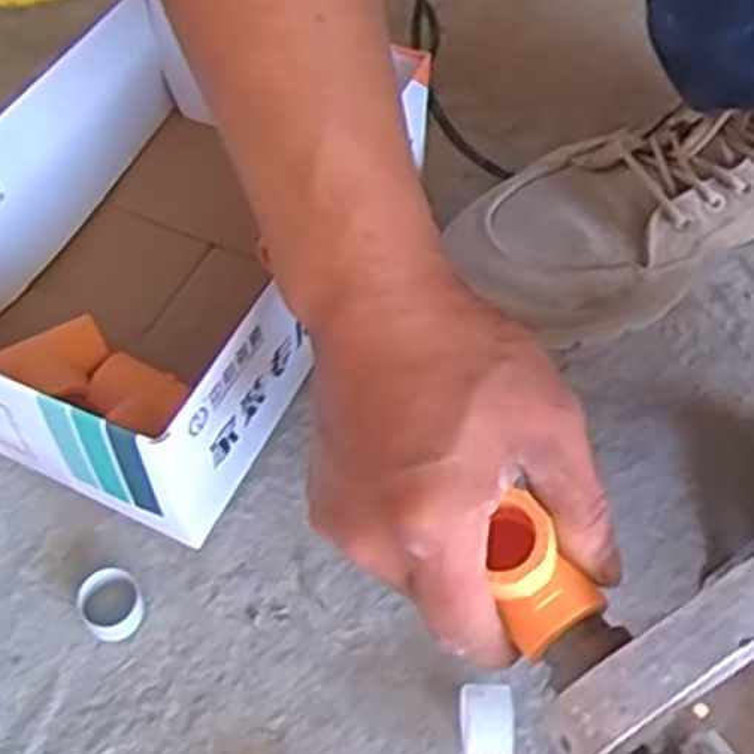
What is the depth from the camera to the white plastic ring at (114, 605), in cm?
43.4
